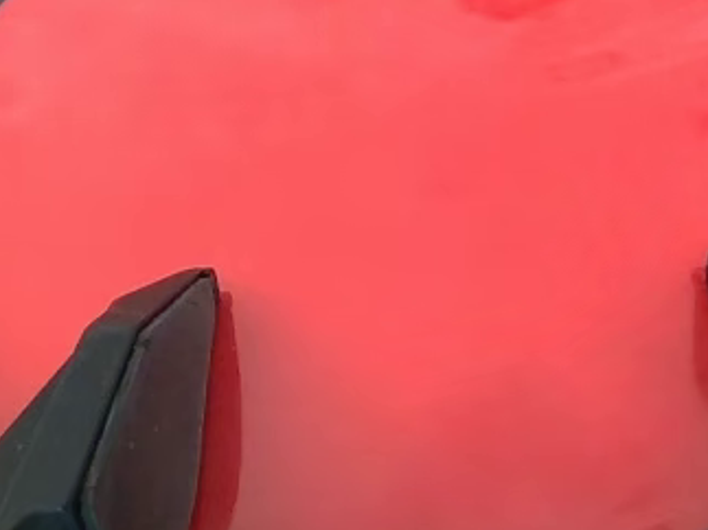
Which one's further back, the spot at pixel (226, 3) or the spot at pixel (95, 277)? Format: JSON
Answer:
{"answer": "spot at pixel (226, 3)"}
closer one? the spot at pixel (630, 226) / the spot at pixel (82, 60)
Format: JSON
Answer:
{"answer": "spot at pixel (630, 226)"}
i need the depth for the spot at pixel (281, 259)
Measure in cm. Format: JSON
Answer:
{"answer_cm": 13.5}
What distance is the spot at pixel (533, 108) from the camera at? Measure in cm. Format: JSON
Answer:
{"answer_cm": 14.4}
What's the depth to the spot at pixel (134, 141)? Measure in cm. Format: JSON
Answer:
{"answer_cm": 14.8}
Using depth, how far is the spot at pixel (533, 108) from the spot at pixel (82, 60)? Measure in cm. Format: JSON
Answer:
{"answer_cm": 8.1}
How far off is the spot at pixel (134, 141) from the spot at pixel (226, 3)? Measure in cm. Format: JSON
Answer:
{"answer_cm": 3.4}
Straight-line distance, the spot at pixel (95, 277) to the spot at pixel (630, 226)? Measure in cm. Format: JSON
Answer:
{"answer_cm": 8.3}
